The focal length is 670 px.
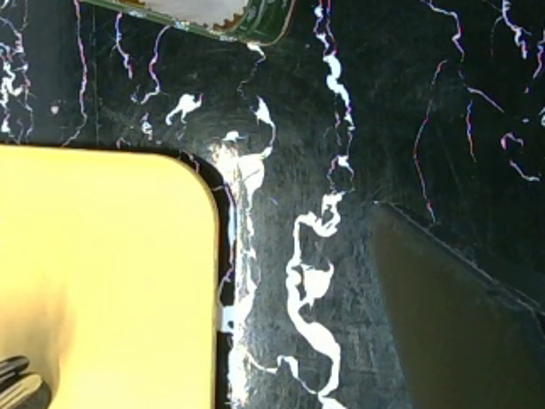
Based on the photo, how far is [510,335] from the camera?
9.3 centimetres

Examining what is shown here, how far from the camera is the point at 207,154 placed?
0.338 m

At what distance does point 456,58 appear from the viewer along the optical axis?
0.297 metres

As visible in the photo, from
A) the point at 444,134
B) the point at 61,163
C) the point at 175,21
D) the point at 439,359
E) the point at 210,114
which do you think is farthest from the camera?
the point at 61,163

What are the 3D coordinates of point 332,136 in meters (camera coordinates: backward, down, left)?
(-0.318, -0.033, -0.028)

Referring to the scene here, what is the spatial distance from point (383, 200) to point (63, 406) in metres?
0.219

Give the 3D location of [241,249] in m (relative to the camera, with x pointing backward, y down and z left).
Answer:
(-0.339, 0.022, 0.017)

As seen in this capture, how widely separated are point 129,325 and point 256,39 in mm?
170

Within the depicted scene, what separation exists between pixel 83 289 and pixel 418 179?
190 mm

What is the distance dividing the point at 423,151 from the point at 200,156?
0.109 meters

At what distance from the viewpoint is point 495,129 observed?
0.297m

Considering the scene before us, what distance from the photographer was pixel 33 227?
37.4cm

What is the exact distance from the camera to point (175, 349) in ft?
1.166

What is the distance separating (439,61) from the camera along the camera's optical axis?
300 mm

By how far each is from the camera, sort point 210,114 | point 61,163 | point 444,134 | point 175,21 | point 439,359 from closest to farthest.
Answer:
point 439,359 → point 175,21 → point 444,134 → point 210,114 → point 61,163

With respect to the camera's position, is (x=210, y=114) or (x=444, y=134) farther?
(x=210, y=114)

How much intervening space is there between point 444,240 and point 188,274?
9.38 inches

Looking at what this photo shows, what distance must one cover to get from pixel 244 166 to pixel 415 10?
0.357ft

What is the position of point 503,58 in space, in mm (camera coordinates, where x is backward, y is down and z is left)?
(-292, -63, -98)

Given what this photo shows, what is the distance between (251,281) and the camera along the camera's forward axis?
1.117 feet

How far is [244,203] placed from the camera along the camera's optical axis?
1.102 feet

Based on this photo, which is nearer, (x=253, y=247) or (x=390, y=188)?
(x=390, y=188)

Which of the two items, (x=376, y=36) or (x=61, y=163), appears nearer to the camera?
(x=376, y=36)
